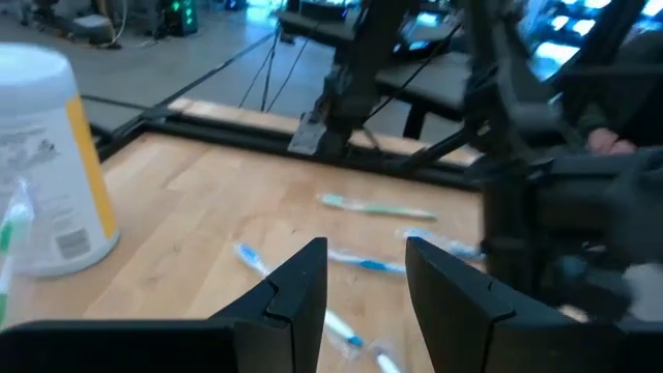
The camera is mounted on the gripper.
Assuming the lens faces south, is the white cap @ x=37, y=82 west or east of the toothbrush @ x=250, y=257?

East.

To set a block down between the white cap @ x=37, y=82 and the toothbrush @ x=250, y=257 in the image, which side of the white cap @ x=37, y=82 should it go on, left or right?

Right.

If the arm drove the camera straight at either of the white cap @ x=37, y=82 or the toothbrush @ x=250, y=257 at the same speed, which would leave more time to stop before impact?

The toothbrush.

Lowering the maximum range of a depth filter until one of the white cap @ x=37, y=82 or the toothbrush @ x=250, y=257 is dropped, which goes first?

The toothbrush.

